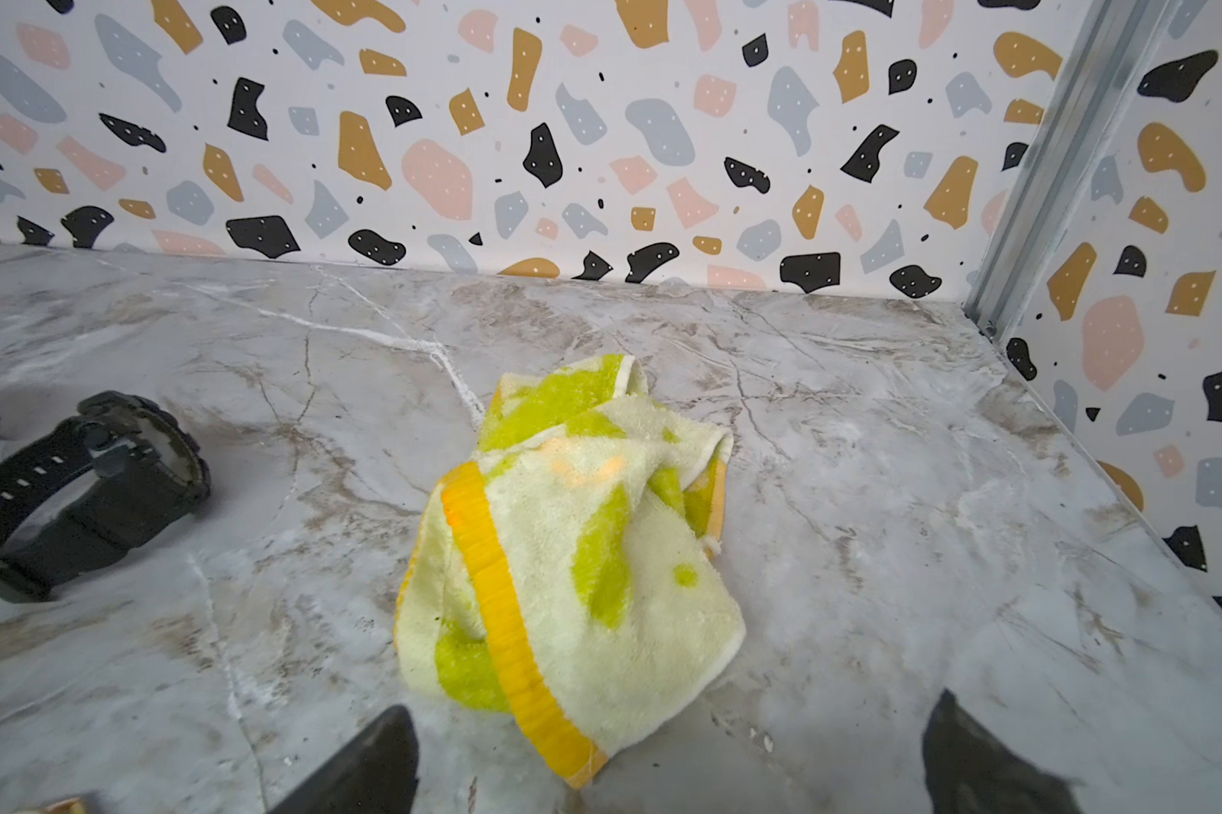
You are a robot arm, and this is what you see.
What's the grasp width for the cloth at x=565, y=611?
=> 11.7cm
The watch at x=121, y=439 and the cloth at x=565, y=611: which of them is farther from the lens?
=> The watch
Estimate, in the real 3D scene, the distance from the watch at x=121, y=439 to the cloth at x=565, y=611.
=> 20.0cm
